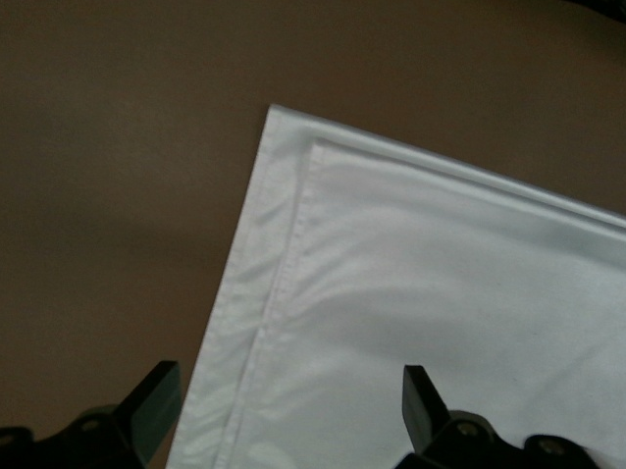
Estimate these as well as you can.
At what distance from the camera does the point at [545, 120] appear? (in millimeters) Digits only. 328
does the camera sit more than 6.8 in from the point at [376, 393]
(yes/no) yes
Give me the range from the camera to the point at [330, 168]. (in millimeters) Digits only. 321
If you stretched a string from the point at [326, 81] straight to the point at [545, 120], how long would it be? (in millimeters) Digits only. 193
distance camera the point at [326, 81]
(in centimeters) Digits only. 32.0
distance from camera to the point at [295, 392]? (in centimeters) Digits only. 34.5
